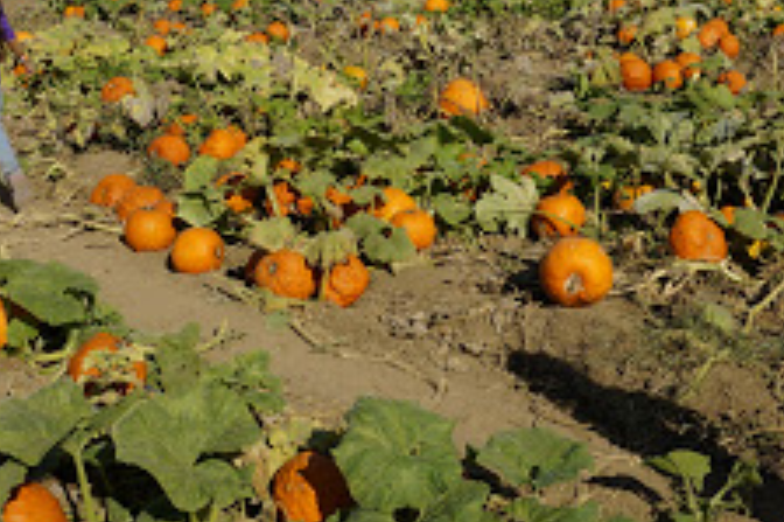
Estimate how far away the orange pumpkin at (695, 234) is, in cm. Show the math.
Edges: (668, 238), (726, 238)
True size ≈ 26.8 cm
Apparent size = 726 - 668 = 58 px
Focal length ≈ 1120 px
Distance from the camera = focal length × true size / apparent size = 1120 × 26.8 / 58 = 517.5 cm
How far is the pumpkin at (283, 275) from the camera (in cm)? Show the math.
Edges: (251, 276), (314, 276)
True size ≈ 28.9 cm
Apparent size = 314 - 251 = 63 px
Distance from the camera = focal length × true size / apparent size = 1120 × 28.9 / 63 = 513.8 cm
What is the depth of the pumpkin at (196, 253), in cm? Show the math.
Edges: (169, 252), (225, 252)
True size ≈ 27.2 cm
Apparent size = 225 - 169 = 56 px
Distance from the camera = focal length × true size / apparent size = 1120 × 27.2 / 56 = 544.0 cm
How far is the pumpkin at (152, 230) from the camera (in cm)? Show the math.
Edges: (122, 230), (177, 230)
True size ≈ 28.4 cm
Apparent size = 177 - 122 = 55 px
Distance from the camera = focal length × true size / apparent size = 1120 × 28.4 / 55 = 578.3 cm
